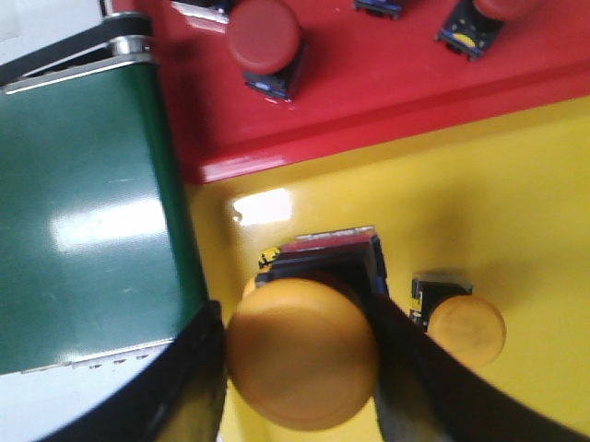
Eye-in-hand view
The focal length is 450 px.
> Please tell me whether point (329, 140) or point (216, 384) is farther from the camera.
Point (329, 140).
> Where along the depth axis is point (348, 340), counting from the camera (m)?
0.096 m.
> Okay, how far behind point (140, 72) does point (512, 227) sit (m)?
0.055 m.
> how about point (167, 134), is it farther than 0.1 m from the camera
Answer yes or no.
Yes.
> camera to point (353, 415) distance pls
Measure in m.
0.098 m.
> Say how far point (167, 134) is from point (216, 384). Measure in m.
0.181 m.
